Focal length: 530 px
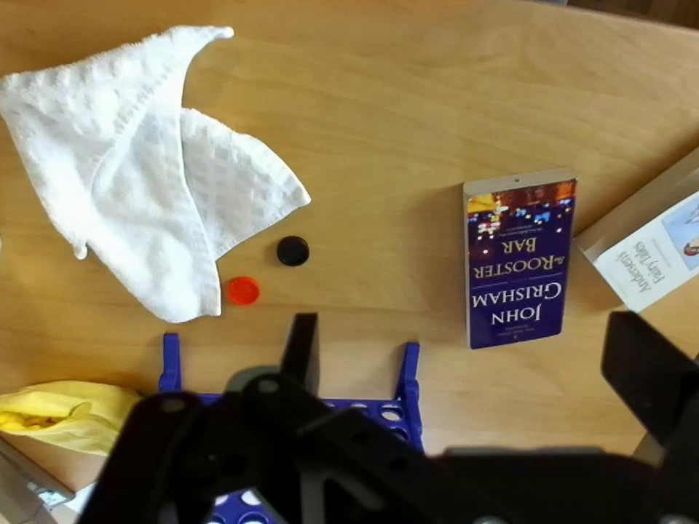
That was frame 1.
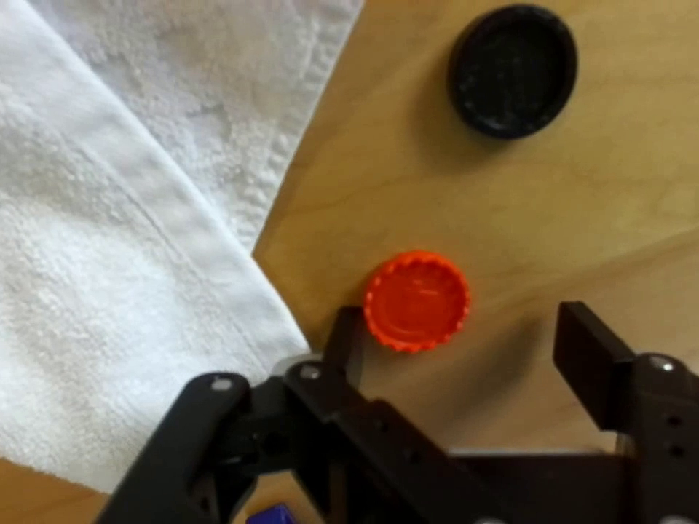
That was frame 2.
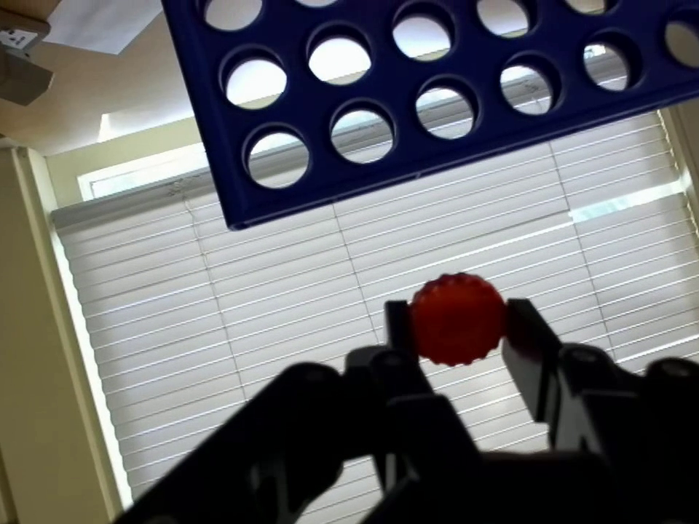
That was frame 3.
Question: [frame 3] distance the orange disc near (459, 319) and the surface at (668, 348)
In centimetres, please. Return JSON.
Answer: {"value_cm": 74.7}

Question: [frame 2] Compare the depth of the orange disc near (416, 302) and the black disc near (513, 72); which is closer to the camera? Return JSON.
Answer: {"value": "black disc"}

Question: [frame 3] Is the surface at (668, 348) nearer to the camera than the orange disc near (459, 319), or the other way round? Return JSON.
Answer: {"value": "orange disc near (459, 319)"}

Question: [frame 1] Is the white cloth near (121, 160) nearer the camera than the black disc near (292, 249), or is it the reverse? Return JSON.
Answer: {"value": "white cloth"}

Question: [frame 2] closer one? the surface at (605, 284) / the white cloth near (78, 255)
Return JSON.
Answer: {"value": "white cloth near (78, 255)"}

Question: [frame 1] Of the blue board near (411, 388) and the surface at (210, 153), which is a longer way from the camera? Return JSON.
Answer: {"value": "blue board near (411, 388)"}

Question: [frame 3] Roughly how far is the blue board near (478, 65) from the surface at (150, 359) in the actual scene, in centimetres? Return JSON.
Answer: {"value_cm": 64.1}

